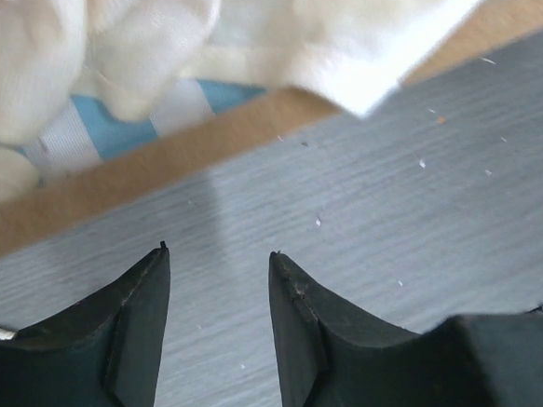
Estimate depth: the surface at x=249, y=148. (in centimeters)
That's 10.7 centimeters.
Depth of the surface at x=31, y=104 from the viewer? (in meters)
It's about 0.096 meters away.
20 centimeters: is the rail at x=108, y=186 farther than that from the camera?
no
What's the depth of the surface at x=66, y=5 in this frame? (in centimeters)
Somewhere near 8.3 centimeters.
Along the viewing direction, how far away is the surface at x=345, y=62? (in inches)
Approximately 3.8 inches.
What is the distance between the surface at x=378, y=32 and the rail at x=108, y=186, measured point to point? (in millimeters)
74 millimeters
